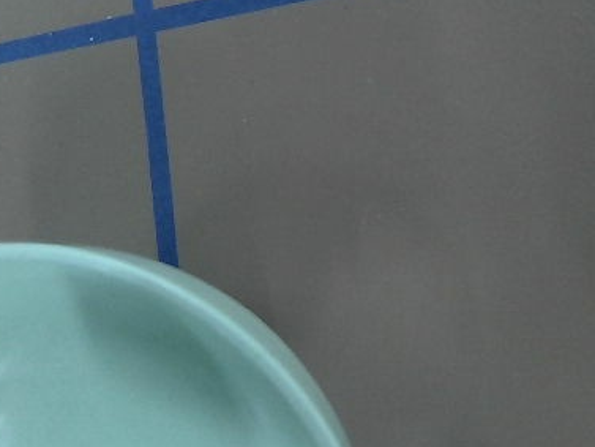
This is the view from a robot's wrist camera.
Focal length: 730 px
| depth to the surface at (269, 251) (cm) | 30.4 |
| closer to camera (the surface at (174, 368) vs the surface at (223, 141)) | surface at (174, 368) |
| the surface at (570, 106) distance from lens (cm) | 25.6 |
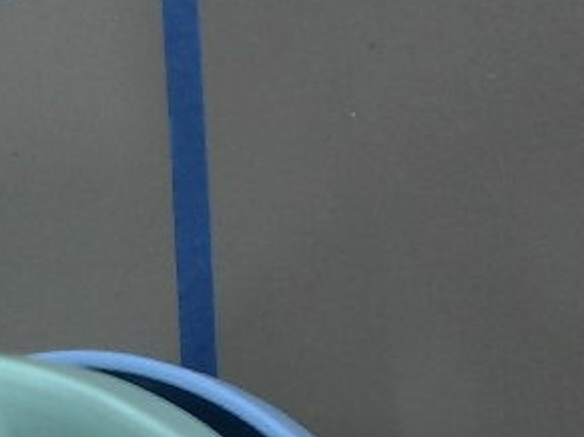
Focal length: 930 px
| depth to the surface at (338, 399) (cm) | 21.3 |
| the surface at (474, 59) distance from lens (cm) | 20.5 |
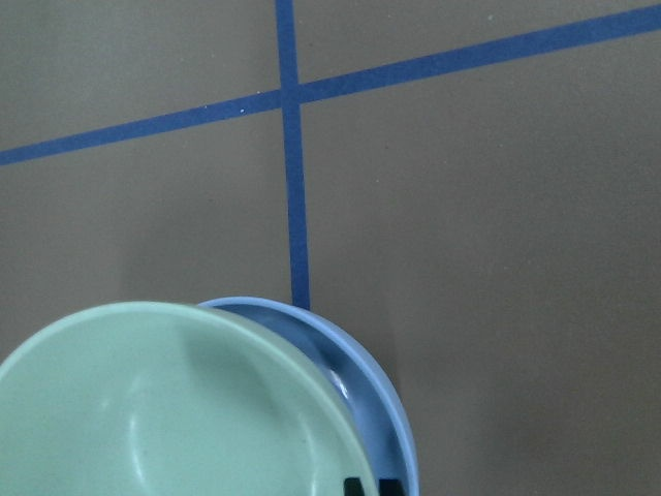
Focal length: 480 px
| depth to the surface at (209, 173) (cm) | 26.2 |
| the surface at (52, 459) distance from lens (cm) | 18.8 |
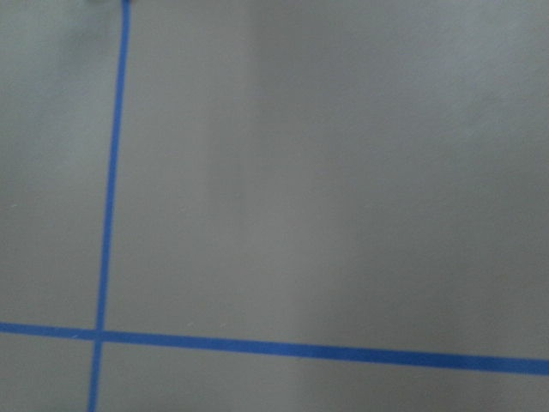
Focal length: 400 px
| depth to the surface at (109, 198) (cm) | 40.0 |
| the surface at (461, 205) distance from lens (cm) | 29.5 |
